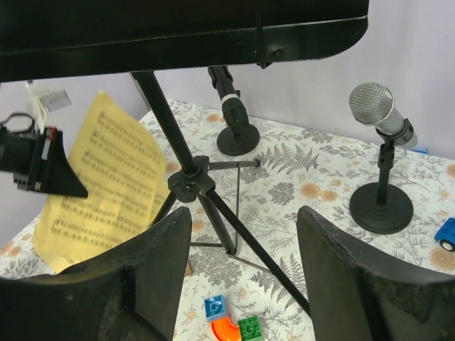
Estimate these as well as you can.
(1) Swinging the camera left or right would put the silver microphone at (375,113) closer to the centre of view. Which is it?
Solution: right
(2) Sweeping your gaze down the frame from its upper edge, which would you notice first, the orange curved block at (220,325) or the silver microphone at (375,113)?
Solution: the silver microphone
(3) Scanning the photo from the right edge inward, does the orange curved block at (220,325) show up earlier than the silver microphone at (375,113)?
Solution: no
(4) If pixel rows were numbered from the bottom of the photo upward, which of the orange curved block at (220,325) or the silver microphone at (375,113) would sit on a higher-numbered row?
Solution: the silver microphone
